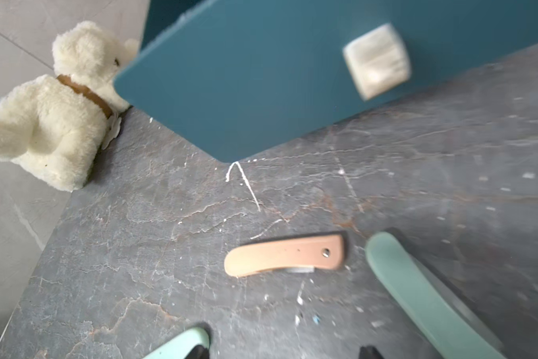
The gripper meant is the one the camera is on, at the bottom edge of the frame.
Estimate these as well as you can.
Input: The white plush dog at [45, 128], relative to the gripper: left side or right side?
(1) left
(2) right
Output: (1) left
Input: In the camera's picture, would you move the gripper up or down to point at the white plush dog at [45, 128]?
(1) down
(2) up
Output: (2) up
Input: Is the white plush dog at [45, 128] still farther away than 16 cm along the line the tool tip is pointing?
(1) Yes
(2) No
Output: (1) Yes
